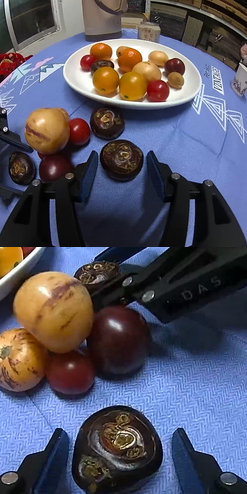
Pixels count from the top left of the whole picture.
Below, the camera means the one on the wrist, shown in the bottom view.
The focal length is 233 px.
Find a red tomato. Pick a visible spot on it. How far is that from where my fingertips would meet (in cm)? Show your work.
Where the fingertips would meet: at (120, 434), depth ~ 13.1 cm
Red tomato: at (69, 372), depth ~ 12.2 cm
Forward = object depth - fingertip depth = 12.2 - 13.1 = -0.9 cm
Right of the fingertips ~ -2.7 cm
Down from the fingertips ~ -3.6 cm
Distance = sqrt(forward**2 + right**2 + down**2) = sqrt((-0.9)**2 + (-2.7)**2 + (-3.6)**2) = 4.6 cm
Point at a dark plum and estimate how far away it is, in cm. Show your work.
Position in the image: (118, 340)
Edges: (87, 346), (151, 336)
Apparent span = sqrt((151 - 87)**2 + (346 - 336)**2) = 65 px
Physical span ~ 3.5 cm
Distance from the camera = focal length * physical span / apparent span = 233 * 3.5 / 65 = 12.5 cm
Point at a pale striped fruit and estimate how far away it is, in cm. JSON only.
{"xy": [54, 310], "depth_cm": 9.2}
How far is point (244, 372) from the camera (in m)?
0.15
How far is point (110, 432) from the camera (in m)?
0.10
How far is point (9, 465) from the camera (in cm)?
11.5
